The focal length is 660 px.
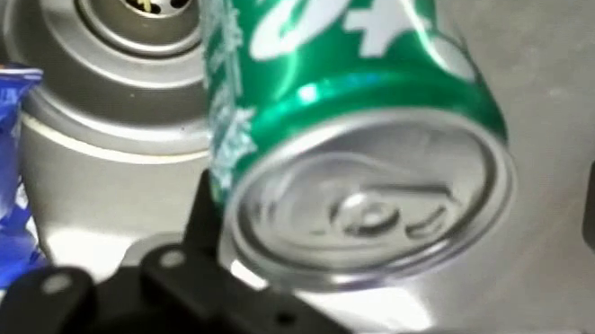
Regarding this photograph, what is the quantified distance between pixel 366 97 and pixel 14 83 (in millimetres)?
131

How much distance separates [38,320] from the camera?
100 mm

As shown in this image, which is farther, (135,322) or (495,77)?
(495,77)

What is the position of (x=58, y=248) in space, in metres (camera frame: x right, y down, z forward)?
(-0.097, 0.033, 0.269)

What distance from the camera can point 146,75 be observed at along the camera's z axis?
8.96 inches

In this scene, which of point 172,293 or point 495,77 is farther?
point 495,77

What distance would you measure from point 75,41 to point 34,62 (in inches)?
0.58

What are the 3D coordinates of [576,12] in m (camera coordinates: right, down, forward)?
(0.079, -0.044, 0.186)

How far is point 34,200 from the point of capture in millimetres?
251

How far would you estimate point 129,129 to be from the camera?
232 mm

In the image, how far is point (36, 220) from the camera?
256 millimetres

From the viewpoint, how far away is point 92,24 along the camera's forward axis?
21.6cm

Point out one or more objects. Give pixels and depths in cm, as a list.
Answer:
- drain (92, 47): 21.9 cm

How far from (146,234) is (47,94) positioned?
0.072 meters

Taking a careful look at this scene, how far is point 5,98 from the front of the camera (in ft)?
0.636

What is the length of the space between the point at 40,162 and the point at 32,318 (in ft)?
0.489

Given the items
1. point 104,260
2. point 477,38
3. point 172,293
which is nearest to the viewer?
point 172,293

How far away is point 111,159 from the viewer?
0.778ft
